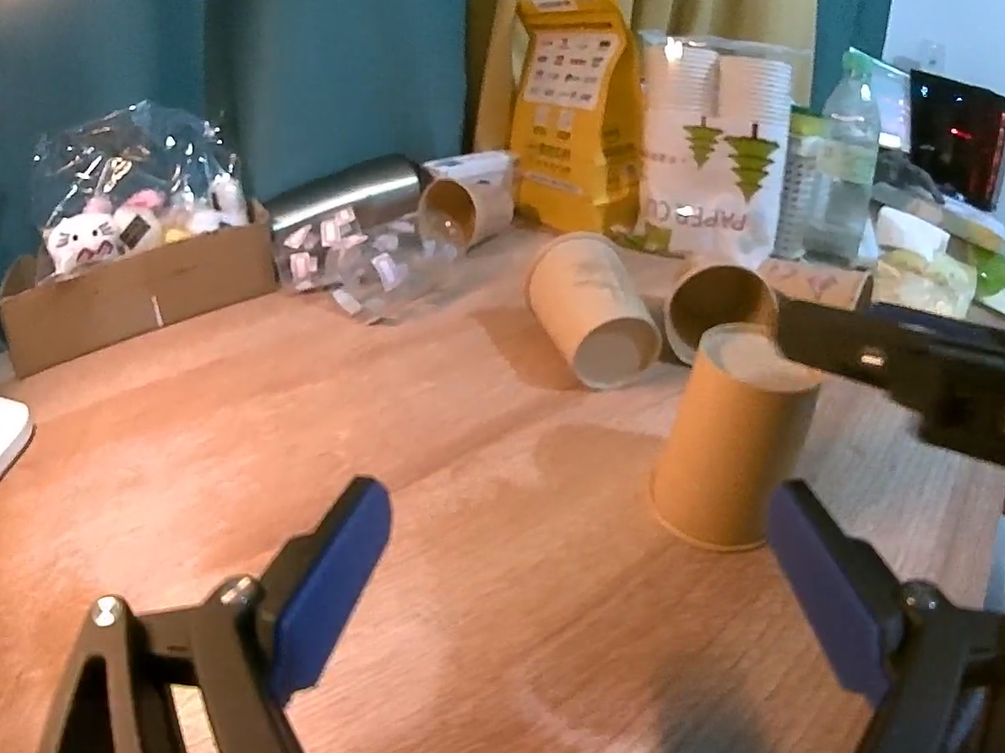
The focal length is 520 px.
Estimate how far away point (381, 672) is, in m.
0.14
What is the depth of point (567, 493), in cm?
22.9
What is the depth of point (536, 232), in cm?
54.6
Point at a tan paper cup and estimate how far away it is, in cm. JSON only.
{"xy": [584, 299], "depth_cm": 28.7}
